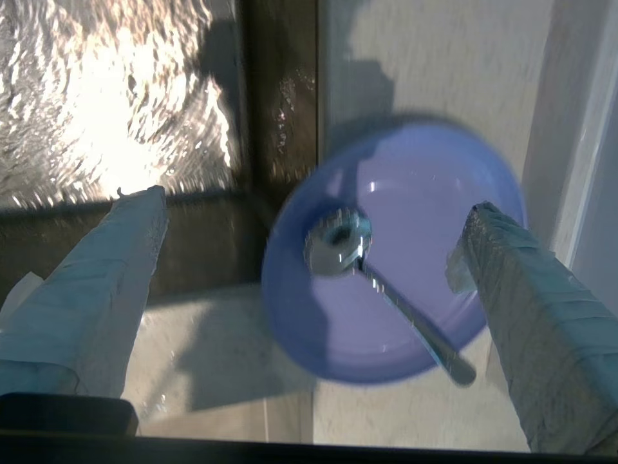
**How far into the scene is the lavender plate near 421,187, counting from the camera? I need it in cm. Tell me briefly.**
31.2 cm.

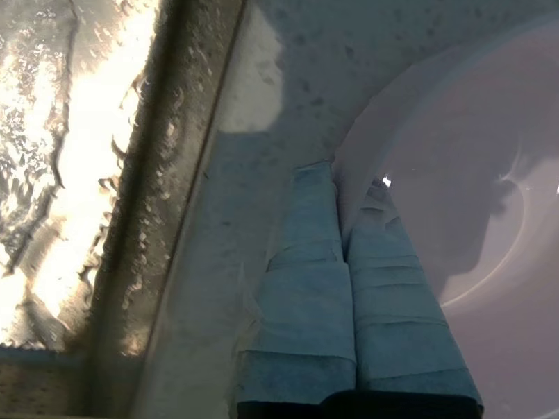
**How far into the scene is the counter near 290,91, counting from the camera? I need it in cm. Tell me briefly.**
14.0 cm.

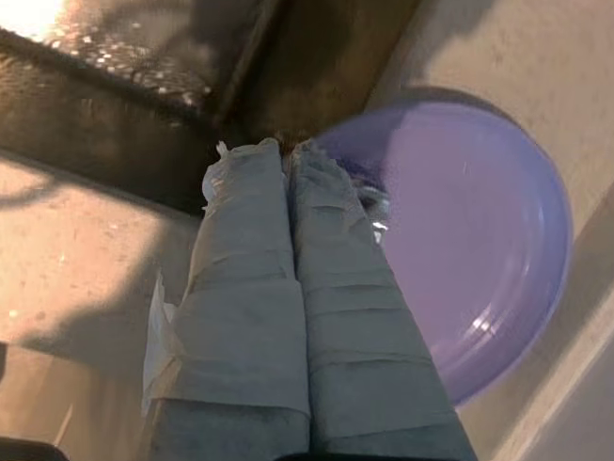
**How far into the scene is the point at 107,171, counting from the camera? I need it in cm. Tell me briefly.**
33.1 cm.

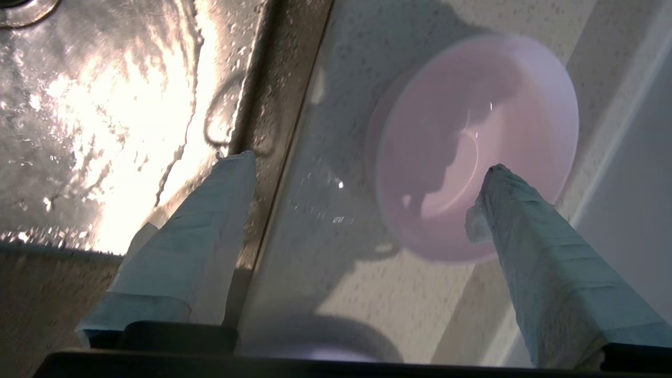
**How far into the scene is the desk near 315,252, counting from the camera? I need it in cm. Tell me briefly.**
22.6 cm.

